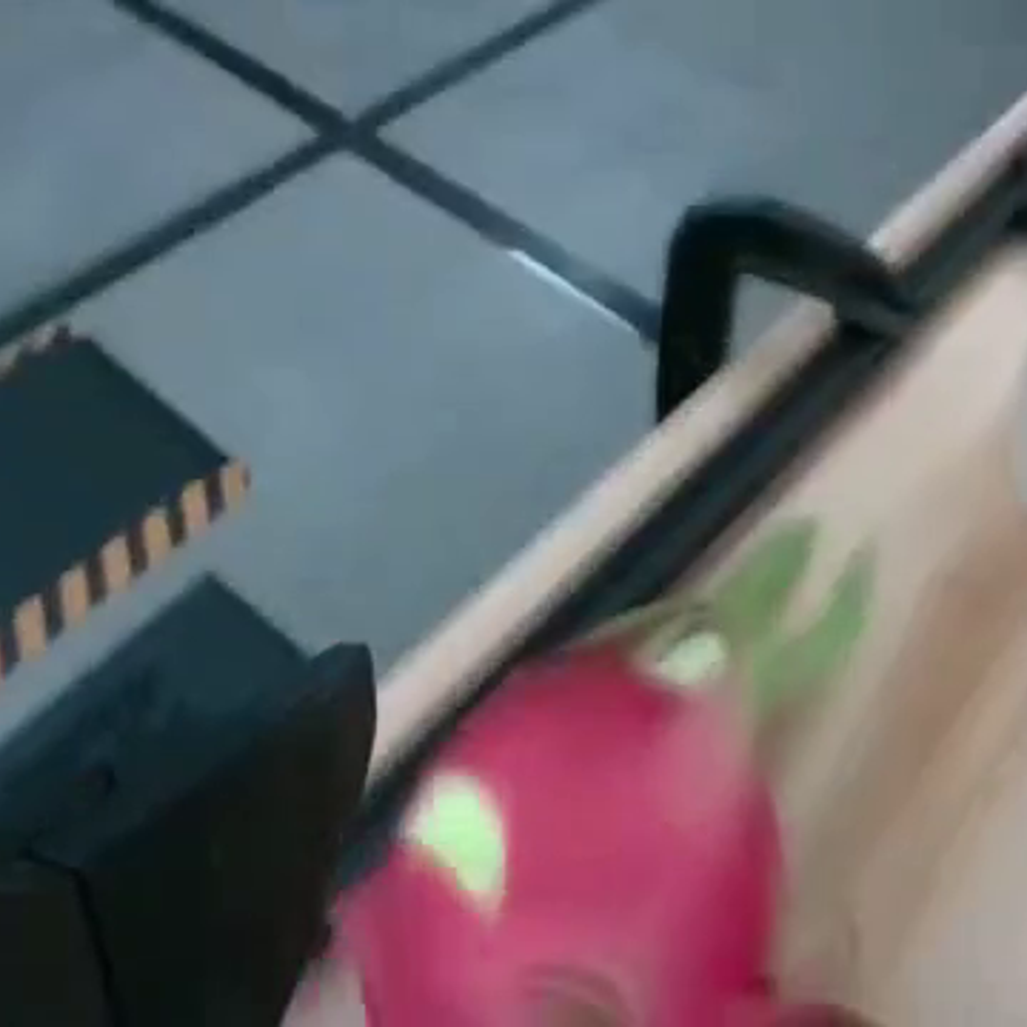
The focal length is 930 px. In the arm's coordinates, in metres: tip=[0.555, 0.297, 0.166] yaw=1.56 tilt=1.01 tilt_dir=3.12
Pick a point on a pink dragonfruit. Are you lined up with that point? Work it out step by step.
Pink dragonfruit: at (557, 840)
Where the gripper would land if it went straight down: (667, 892)
Offset right in the image: about -0.021 m
Offset up in the image: about 0.010 m
Image right, in the arm's axes = (cos(yaw), sin(yaw)) = (cos(1.56), sin(1.56)) = (0.011, 1.000)
Image up, in the arm's axes = (-sin(yaw), cos(yaw)) = (-1.000, 0.011)
Move = offset right * image right + offset up * image up = -0.021 * (0.011, 1.000) + 0.010 * (-1.000, 0.011) = (-0.010, -0.021) m
Goal = tip + move = (0.555, 0.297) + (-0.010, -0.021) = (0.545, 0.276) m
Length of the move = sqrt((-0.010)^2 + (-0.021)^2) = 0.023 m
Lined up (within 0.02 m)? 0.023 >= 0.02, so no
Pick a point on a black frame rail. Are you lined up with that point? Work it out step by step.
Black frame rail: at (774, 258)
Where the gripper would land if it went straight down: (667, 892)
Offset right in the image: about 0.049 m
Offset up in the image: about 0.249 m
Image right, in the arm's axes = (cos(yaw), sin(yaw)) = (cos(1.56), sin(1.56)) = (0.011, 1.000)
Image up, in the arm's axes = (-sin(yaw), cos(yaw)) = (-1.000, 0.011)
Move = offset right * image right + offset up * image up = 0.049 * (0.011, 1.000) + 0.249 * (-1.000, 0.011) = (-0.248, 0.052) m
Goal = tip + move = (0.555, 0.297) + (-0.248, 0.052) = (0.307, 0.349) m
Length of the move = sqrt((-0.248)^2 + 0.052^2) = 0.253 m
Lined up (within 0.02 m)? 0.253 >= 0.02, so no
